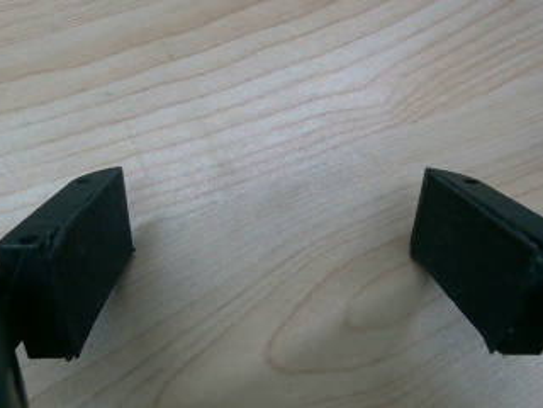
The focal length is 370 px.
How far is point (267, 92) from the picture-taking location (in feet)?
0.402

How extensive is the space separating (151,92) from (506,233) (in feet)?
0.345

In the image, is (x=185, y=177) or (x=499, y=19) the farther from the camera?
(x=499, y=19)

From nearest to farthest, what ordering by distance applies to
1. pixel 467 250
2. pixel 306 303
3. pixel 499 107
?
pixel 467 250
pixel 306 303
pixel 499 107

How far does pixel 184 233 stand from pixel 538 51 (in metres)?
0.142

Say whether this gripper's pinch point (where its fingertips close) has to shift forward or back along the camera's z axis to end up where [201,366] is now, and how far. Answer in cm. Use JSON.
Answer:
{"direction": "back", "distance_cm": 1.9}

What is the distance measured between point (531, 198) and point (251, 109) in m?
0.089

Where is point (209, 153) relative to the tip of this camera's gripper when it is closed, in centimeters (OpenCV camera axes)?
(-1.8, -1.1, 0.4)

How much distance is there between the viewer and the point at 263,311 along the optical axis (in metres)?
0.095

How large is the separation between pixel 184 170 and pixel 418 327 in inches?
3.04

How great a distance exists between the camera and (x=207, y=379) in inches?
3.44

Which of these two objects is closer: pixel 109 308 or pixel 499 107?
pixel 109 308

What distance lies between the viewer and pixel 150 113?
0.116 meters

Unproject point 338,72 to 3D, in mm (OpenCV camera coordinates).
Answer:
(23, -45, 128)

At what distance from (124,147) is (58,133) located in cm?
2.2

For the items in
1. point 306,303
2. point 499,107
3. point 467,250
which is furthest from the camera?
point 499,107

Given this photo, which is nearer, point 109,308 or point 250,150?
point 109,308

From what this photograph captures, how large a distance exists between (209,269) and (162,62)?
0.245 ft

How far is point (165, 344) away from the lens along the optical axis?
9.0 cm

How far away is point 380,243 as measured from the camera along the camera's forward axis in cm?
10.5

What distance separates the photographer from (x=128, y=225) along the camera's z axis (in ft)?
0.283

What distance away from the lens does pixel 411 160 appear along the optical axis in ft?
0.381

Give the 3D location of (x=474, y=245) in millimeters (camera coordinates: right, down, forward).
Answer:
(39, 8, 73)

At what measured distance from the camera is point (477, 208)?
7.2 centimetres

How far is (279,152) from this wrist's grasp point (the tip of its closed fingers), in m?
0.013

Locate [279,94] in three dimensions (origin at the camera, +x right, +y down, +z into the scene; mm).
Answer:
(2, -36, 123)

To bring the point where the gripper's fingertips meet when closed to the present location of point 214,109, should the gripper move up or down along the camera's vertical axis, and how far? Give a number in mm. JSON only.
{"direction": "up", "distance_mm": 26}
